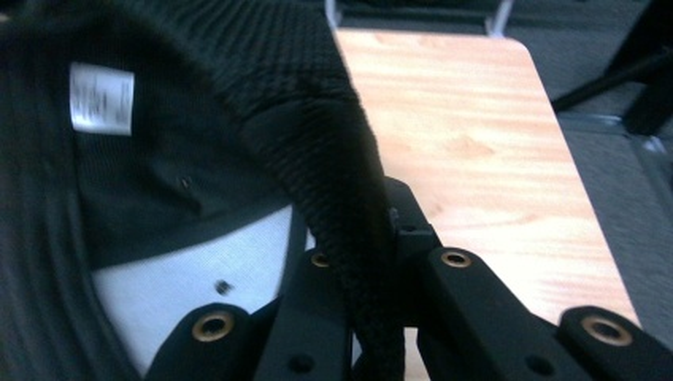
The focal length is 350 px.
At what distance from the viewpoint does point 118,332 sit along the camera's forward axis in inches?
7.73

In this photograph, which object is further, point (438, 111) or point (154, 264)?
point (438, 111)

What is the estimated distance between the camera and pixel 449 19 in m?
1.654

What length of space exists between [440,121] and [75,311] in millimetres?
296

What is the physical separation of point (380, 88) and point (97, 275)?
276mm

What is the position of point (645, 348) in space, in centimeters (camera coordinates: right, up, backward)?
(4.8, -2.4, -5.3)

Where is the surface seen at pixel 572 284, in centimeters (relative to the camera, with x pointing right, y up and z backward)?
(14.5, -5.7, -20.8)

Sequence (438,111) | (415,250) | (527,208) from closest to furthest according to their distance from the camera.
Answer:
(415,250) < (527,208) < (438,111)

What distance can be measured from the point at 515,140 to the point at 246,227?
0.744ft

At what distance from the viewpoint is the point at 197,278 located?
8.45 inches

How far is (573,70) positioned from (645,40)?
1.261 ft

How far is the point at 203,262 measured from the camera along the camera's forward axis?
0.221 m

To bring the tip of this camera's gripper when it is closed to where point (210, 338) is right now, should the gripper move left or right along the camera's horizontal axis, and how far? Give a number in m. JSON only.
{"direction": "left", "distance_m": 0.030}

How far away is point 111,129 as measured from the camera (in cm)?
24.9

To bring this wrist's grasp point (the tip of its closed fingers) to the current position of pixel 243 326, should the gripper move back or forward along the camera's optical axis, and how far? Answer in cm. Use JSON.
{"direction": "back", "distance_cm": 5.2}

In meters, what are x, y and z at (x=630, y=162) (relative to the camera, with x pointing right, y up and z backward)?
(0.910, 0.088, -1.051)

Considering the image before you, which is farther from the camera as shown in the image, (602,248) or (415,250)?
(602,248)

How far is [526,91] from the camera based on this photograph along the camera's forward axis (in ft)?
1.074

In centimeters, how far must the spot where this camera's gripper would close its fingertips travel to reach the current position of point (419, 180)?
16.1

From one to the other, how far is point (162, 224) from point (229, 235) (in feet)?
0.157

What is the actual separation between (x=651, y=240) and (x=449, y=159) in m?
0.969

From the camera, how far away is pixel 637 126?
1.113 metres

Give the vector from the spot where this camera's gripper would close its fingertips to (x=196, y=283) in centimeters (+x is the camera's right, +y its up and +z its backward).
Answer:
(-9.5, -4.9, -10.0)

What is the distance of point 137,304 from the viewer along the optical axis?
0.206 m

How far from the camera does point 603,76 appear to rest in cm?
105.6

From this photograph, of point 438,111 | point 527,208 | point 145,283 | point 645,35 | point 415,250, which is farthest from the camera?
point 645,35

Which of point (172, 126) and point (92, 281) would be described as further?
point (172, 126)
